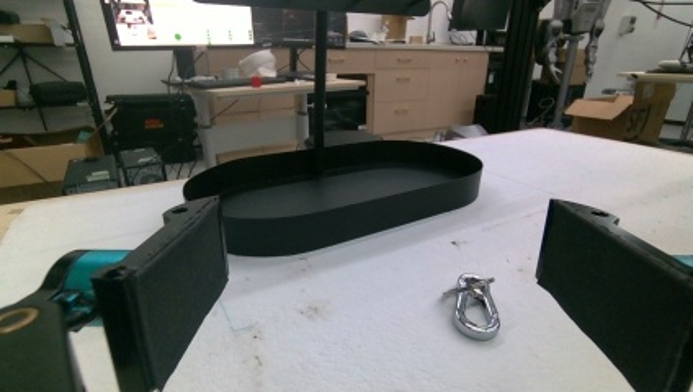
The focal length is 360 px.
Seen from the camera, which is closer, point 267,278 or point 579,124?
point 267,278

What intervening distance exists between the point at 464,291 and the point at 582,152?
434 mm

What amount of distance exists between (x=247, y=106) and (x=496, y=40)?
2382 mm

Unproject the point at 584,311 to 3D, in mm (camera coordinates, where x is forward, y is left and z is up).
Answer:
(80, -54, -26)

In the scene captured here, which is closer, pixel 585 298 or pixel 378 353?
pixel 585 298

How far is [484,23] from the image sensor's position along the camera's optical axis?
297.8 cm

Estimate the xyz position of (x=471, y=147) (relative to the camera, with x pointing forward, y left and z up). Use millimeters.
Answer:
(539, -190, 73)

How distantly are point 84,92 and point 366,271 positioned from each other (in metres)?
2.73

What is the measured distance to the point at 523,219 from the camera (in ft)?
1.01

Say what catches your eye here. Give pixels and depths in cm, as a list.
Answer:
- white mat (360, 327): 18.6 cm
- black oval tray (344, 214): 25.9 cm
- metal snap hook (476, 304): 20.1 cm

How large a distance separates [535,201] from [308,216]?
236 mm

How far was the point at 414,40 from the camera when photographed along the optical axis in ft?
10.03

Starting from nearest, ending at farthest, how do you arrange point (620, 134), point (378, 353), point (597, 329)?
1. point (597, 329)
2. point (378, 353)
3. point (620, 134)

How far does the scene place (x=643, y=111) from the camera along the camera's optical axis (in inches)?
77.88

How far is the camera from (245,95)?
1.35m

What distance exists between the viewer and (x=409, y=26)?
3034 mm

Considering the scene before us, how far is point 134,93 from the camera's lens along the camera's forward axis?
2.59m

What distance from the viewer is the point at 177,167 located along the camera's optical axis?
253.2 centimetres
